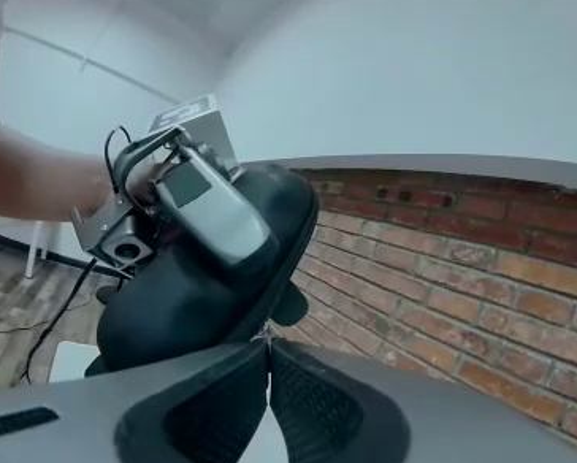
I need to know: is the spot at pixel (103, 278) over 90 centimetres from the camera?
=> Yes
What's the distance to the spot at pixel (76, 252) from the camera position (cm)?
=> 202.6 centimetres
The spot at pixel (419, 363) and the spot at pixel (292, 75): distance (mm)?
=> 1281 millimetres
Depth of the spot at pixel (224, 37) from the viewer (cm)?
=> 240.1 centimetres
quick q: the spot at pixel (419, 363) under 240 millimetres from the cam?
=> No
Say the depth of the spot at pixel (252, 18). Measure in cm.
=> 201.2 centimetres
